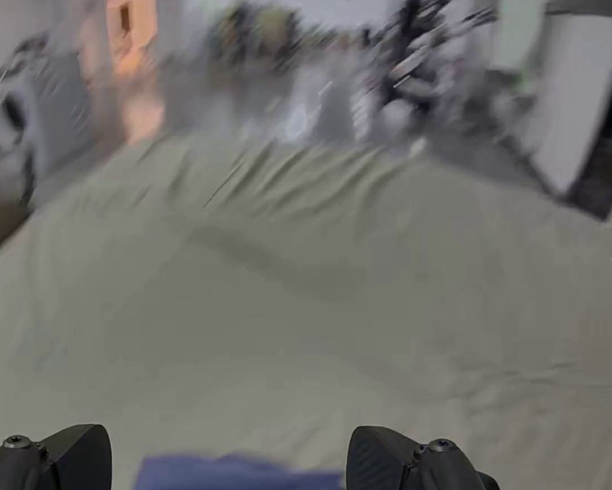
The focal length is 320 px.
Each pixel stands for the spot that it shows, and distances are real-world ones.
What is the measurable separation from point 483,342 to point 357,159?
63.4 cm

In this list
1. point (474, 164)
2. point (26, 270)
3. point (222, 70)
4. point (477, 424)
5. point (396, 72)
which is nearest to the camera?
point (477, 424)

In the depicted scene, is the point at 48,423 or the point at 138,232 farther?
the point at 138,232

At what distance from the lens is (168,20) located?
16.715ft

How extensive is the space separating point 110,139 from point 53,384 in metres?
2.738

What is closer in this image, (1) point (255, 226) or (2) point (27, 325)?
(2) point (27, 325)

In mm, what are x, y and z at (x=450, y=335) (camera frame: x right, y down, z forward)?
(231, 132, 463)

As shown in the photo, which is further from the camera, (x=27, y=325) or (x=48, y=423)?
(x=27, y=325)

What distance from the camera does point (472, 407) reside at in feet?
1.217

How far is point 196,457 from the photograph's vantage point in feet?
0.914

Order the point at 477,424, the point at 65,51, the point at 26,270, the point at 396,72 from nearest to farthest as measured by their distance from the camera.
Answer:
the point at 477,424 → the point at 26,270 → the point at 65,51 → the point at 396,72

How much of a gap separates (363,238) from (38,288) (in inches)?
24.53

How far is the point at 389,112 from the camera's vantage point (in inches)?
122.42

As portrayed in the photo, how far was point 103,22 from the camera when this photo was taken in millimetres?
4806

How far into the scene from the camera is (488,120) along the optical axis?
13.626ft

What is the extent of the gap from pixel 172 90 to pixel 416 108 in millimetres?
3158

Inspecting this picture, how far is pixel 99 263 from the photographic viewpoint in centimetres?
49.4

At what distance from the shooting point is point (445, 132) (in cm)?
318.2

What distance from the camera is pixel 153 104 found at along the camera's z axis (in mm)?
3334

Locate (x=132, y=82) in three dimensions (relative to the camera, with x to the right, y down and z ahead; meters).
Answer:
(-2.823, -2.970, 4.615)

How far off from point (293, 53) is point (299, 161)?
5756 mm

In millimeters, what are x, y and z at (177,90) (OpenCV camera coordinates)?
(-1634, -2177, 3867)

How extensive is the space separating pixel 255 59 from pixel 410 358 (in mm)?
6083
